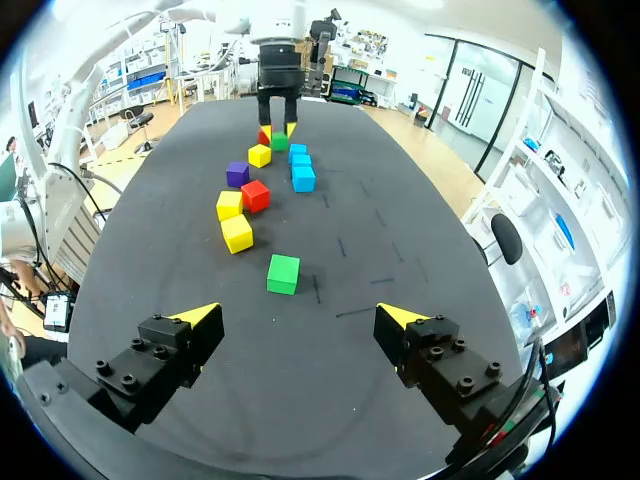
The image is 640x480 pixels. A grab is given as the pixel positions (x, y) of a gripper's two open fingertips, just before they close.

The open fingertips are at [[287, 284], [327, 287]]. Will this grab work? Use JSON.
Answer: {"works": false, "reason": "finger_hits_object"}

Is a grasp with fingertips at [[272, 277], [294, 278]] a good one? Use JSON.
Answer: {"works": false, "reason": "too_narrow"}

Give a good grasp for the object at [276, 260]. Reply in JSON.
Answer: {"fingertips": [[260, 275], [306, 283]]}

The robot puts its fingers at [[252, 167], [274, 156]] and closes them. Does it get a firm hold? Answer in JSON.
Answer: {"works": true}

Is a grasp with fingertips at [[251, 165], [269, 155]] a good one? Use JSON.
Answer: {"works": true}

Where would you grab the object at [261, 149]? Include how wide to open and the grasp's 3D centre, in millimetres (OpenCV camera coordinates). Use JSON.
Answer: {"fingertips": [[252, 167], [274, 156]], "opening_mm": 56, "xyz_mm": [-80, -133, 372]}

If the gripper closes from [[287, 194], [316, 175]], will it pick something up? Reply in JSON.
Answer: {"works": true}

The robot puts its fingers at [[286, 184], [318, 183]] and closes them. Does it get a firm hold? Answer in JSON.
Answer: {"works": true}

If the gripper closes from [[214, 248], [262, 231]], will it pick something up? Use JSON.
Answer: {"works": true}

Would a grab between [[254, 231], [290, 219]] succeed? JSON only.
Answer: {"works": false, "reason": "misses"}

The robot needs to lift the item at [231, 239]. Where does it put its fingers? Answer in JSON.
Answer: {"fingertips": [[218, 246], [257, 232]]}

